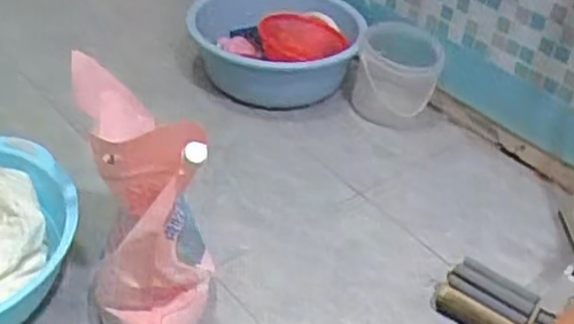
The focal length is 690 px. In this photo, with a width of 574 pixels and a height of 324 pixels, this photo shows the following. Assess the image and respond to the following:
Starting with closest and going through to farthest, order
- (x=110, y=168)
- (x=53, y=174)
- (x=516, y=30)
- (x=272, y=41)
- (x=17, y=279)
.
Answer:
(x=110, y=168) < (x=17, y=279) < (x=53, y=174) < (x=516, y=30) < (x=272, y=41)

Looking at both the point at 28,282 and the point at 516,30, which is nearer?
the point at 28,282

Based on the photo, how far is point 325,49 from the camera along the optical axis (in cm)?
160.1

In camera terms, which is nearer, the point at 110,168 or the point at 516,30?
the point at 110,168

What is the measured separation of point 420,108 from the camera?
139.2cm

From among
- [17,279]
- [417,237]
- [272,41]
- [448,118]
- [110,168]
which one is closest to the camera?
[110,168]

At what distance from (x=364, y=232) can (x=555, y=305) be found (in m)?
0.330

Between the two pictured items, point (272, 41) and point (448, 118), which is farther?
point (272, 41)

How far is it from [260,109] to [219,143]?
0.141 metres

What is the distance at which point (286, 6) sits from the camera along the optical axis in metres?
1.614

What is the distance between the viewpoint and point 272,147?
4.355 ft

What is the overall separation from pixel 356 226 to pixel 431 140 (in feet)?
1.006

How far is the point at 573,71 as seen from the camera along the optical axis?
116.2cm

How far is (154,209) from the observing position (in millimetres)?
740

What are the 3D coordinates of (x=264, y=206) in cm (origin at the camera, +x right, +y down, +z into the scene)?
(-3.7, 7.3, 114.9)

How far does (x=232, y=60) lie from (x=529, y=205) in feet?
1.988

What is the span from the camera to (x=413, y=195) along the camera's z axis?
1182mm

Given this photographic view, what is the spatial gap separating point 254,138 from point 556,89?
56.0cm

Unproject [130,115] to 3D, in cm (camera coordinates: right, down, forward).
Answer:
(-19.1, -5.7, 86.2)

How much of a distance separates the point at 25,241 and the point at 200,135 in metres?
0.301

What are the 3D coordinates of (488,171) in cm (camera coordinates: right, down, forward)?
(36.9, 1.8, 125.7)

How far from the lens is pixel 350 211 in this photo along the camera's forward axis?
116.4 cm

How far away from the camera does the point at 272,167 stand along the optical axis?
4.097 ft
